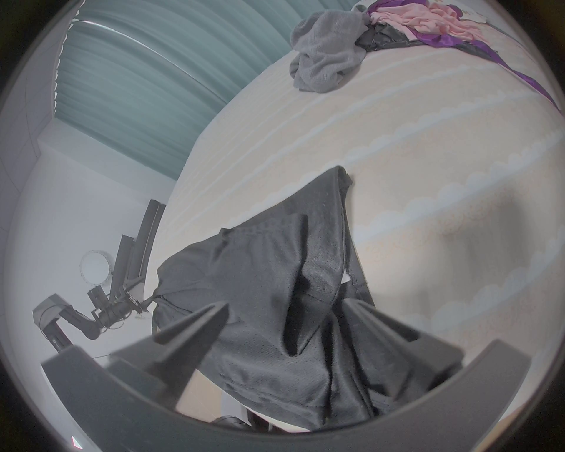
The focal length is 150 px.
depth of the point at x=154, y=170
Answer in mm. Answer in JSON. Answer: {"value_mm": 1897}
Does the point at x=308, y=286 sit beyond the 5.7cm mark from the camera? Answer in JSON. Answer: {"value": true}
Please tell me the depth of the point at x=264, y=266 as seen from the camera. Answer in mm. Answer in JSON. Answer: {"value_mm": 157}
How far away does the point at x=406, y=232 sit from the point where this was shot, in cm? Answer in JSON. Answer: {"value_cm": 9.2}
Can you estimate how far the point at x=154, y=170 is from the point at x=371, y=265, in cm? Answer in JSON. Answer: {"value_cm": 290.9}
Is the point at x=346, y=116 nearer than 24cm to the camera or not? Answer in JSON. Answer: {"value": true}
